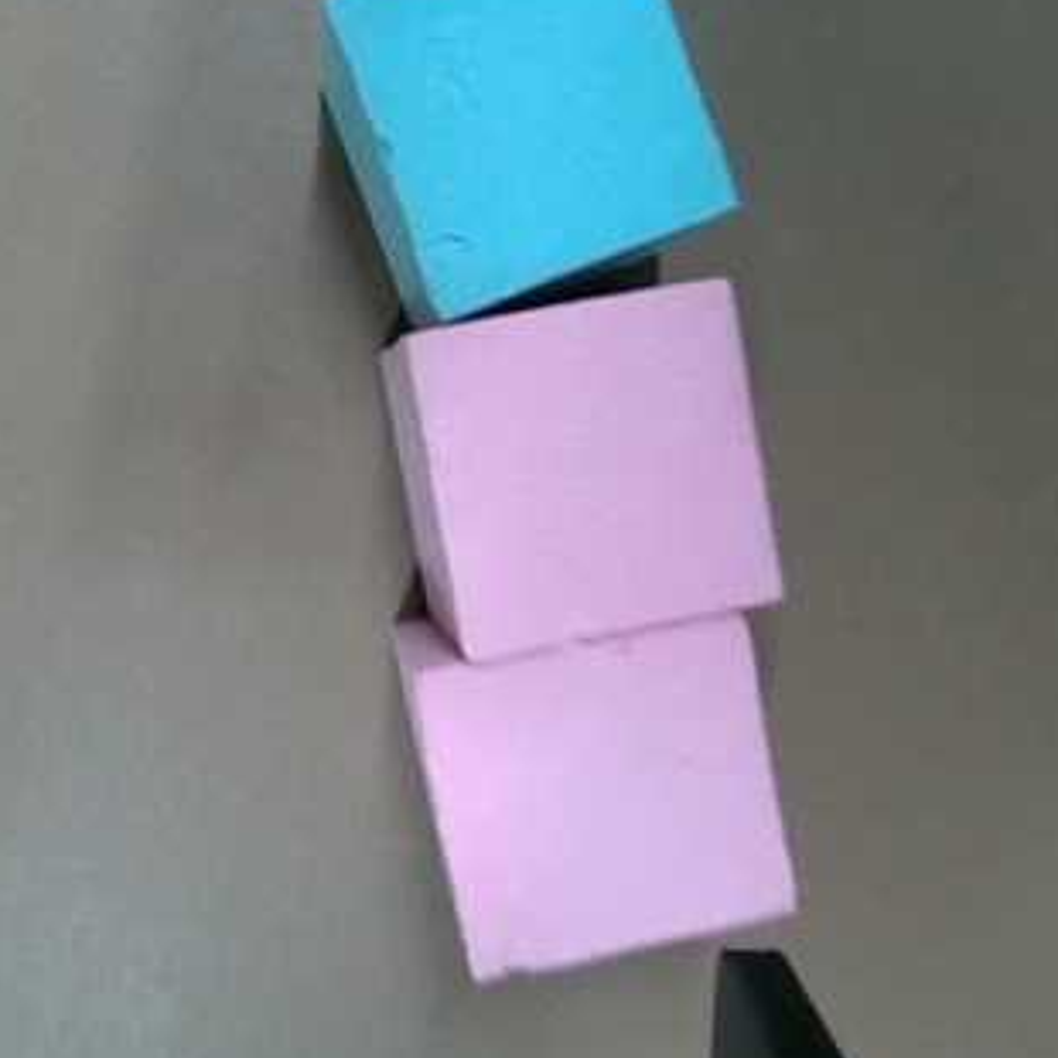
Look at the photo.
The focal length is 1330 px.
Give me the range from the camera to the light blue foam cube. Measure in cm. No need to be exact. 24
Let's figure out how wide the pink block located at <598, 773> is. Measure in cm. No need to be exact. 6
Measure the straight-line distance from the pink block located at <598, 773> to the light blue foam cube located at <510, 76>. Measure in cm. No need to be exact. 13
